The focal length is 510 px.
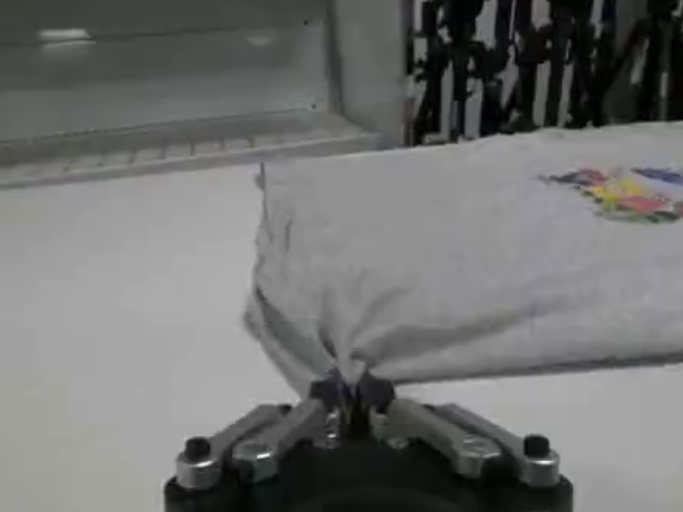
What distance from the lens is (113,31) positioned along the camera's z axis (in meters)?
1.15

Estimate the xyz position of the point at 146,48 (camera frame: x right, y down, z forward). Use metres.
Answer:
(-0.454, -0.481, 1.177)

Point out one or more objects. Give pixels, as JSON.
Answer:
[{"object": "T-shirt", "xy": [550, 263]}]

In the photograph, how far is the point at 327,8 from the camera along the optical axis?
1209mm

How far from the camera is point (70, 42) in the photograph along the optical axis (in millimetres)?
1131

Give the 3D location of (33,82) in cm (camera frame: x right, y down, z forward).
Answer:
(-70.2, -39.5, 113.8)

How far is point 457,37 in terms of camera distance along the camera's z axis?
1.14 m

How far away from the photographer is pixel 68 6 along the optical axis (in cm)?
110.2

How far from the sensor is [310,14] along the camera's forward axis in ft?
4.05

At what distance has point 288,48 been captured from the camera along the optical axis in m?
1.22

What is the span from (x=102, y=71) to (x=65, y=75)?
0.262 feet

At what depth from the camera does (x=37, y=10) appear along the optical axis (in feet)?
3.57
